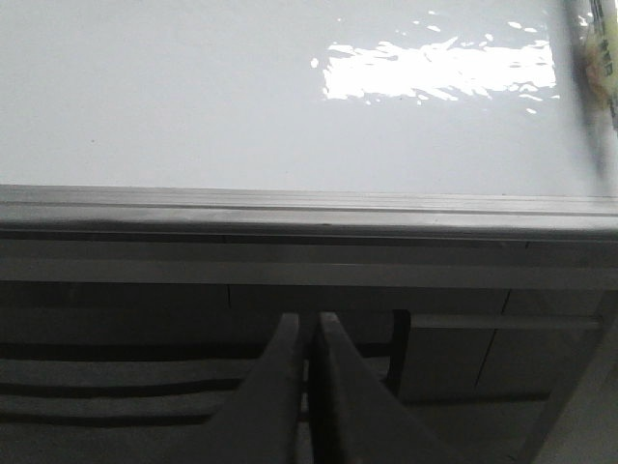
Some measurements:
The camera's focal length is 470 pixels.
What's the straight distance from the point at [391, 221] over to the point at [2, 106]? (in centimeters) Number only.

20

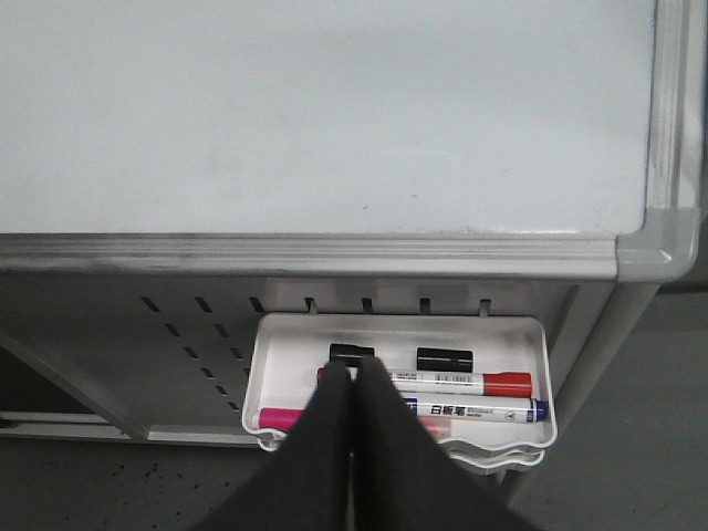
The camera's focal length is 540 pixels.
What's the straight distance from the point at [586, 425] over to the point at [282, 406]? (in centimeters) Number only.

81

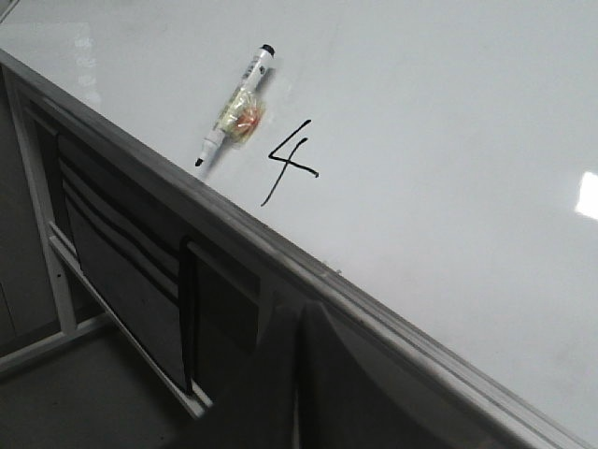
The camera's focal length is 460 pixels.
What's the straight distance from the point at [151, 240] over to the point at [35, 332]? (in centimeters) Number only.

78

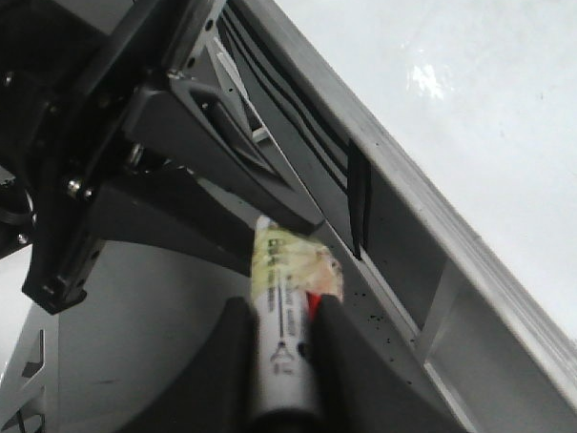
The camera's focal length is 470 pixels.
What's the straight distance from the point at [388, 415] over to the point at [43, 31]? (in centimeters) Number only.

16

